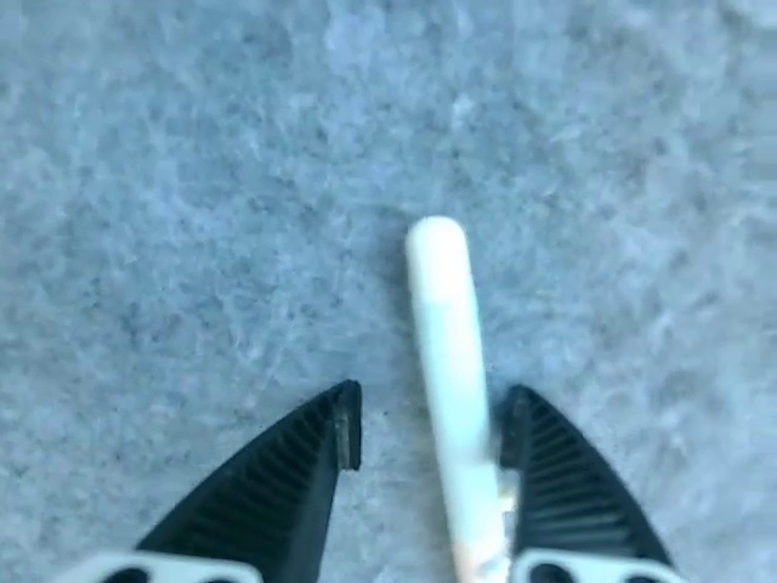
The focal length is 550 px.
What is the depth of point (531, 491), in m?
0.090
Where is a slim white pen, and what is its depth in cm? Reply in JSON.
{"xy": [438, 255], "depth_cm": 9.8}
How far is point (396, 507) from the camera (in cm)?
12.6
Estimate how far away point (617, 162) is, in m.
0.100
